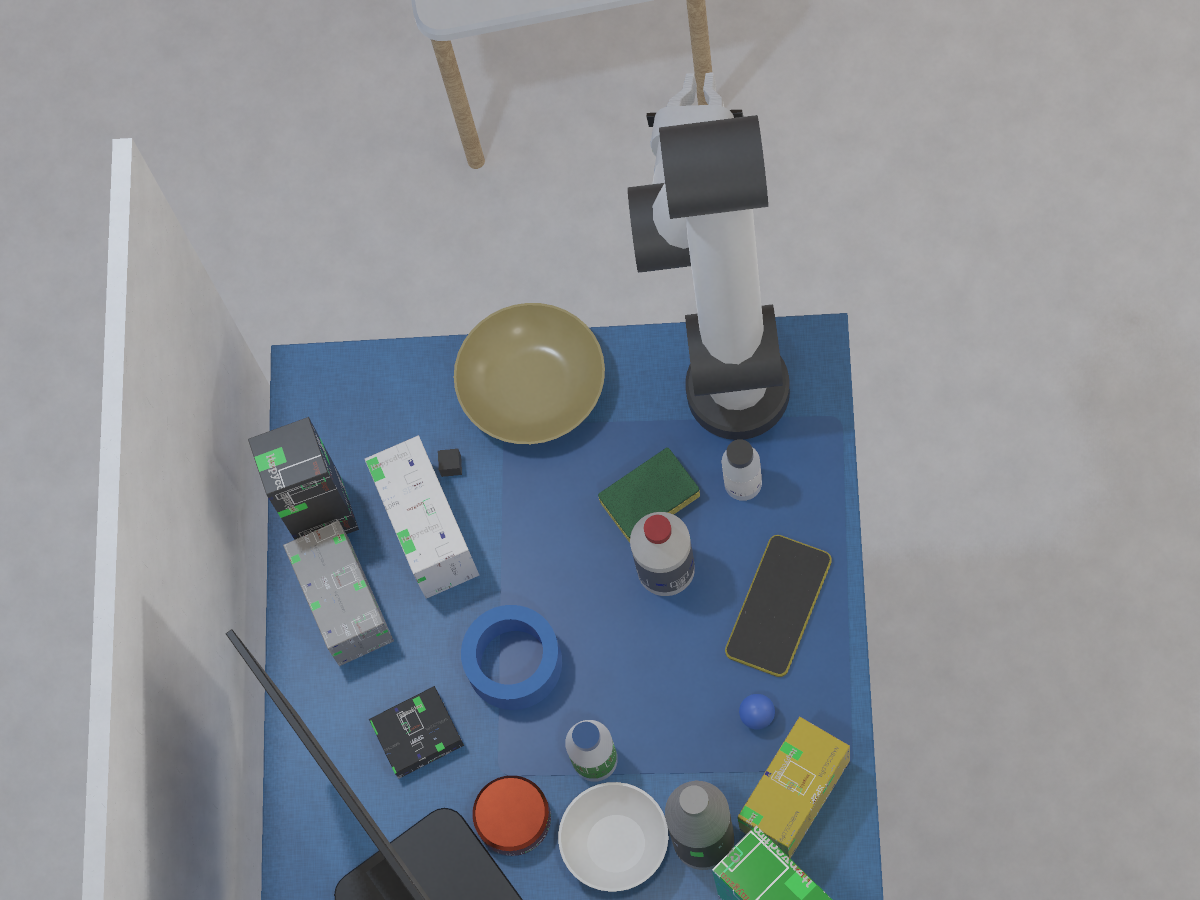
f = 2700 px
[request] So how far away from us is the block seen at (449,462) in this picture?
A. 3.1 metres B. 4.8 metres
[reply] A
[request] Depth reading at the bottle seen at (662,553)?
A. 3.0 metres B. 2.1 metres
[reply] A
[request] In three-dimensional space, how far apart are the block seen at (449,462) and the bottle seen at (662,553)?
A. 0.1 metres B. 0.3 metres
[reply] B
